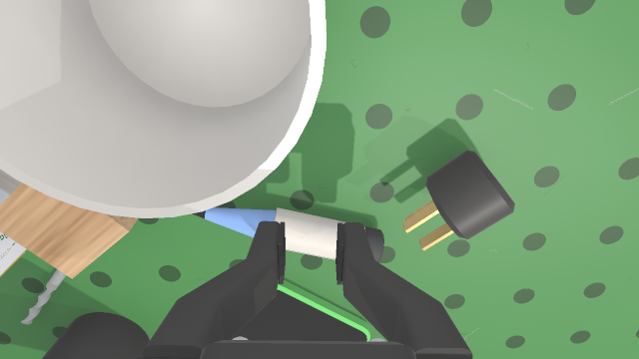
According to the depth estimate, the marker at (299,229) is 182 mm from the camera.
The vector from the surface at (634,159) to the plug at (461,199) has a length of 94 mm.
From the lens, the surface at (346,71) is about 163 mm away.
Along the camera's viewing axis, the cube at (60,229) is 154 mm out.
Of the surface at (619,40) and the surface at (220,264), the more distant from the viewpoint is the surface at (220,264).
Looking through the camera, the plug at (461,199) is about 155 mm away.
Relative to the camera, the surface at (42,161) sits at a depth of 101 mm.
